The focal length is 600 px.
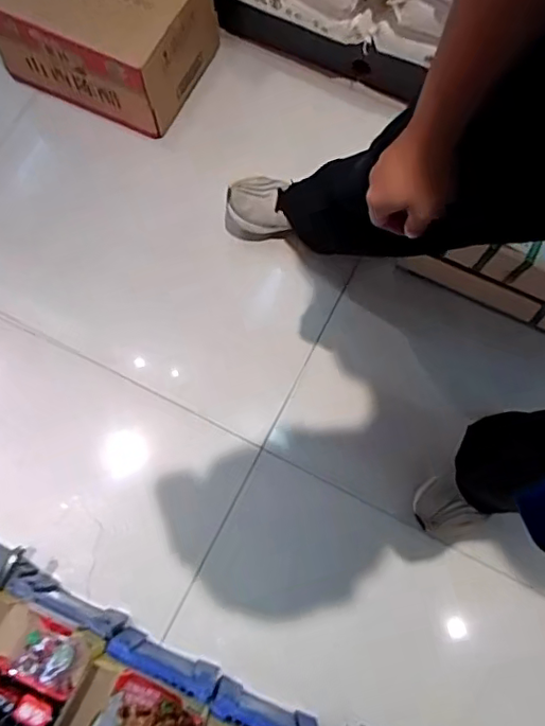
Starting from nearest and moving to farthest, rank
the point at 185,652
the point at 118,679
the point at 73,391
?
the point at 118,679 → the point at 185,652 → the point at 73,391

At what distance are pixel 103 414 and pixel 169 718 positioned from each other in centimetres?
70.3

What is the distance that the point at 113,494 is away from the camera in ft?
3.863

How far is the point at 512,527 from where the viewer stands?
1028 mm

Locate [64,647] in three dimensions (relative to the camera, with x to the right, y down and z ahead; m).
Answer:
(-0.296, 0.401, 0.834)

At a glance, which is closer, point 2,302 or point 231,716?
point 231,716

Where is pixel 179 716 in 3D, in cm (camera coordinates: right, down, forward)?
(-12.8, 48.0, 80.6)

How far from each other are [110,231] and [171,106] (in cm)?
29.8

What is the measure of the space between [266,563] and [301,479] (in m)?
0.160

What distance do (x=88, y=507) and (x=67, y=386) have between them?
1.121 ft

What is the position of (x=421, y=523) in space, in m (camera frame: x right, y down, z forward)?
(0.256, 0.279, 1.042)

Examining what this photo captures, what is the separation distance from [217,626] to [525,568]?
52.9 cm

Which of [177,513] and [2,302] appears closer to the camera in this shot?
[177,513]

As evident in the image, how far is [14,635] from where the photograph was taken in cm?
88.2

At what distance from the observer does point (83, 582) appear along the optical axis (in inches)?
40.43

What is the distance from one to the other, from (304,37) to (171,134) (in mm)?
358

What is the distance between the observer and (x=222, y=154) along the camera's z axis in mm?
1367

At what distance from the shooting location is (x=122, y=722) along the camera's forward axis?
0.781 metres

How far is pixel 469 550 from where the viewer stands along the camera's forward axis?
103.3 centimetres

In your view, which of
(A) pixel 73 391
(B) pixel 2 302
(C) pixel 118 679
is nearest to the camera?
(C) pixel 118 679

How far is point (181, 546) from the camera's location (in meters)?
1.041

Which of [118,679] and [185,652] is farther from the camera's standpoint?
[185,652]

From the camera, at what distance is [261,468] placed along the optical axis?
109.4cm
